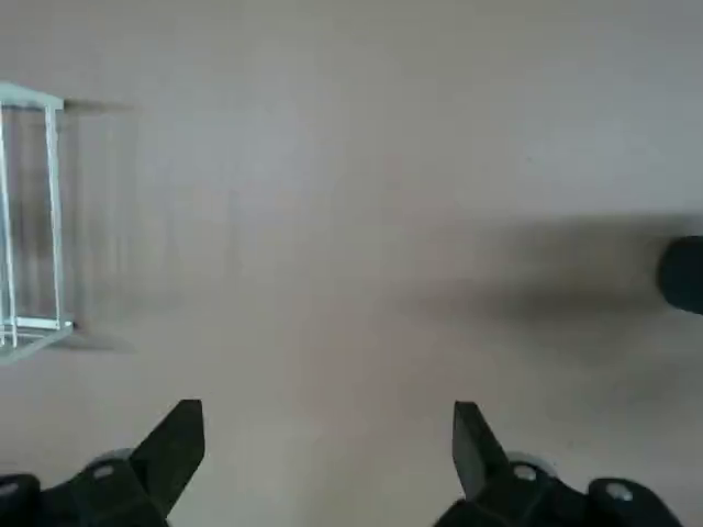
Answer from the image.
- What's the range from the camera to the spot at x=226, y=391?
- I'd estimate 60.3 cm.
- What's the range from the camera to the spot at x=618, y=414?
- I'd estimate 58.0 cm.
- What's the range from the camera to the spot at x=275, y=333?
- I'd estimate 58.3 cm.
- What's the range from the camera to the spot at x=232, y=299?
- I'd estimate 57.8 cm.
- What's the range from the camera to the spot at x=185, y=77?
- I'd estimate 52.8 cm.
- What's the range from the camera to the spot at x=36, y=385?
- I'd estimate 61.5 cm.
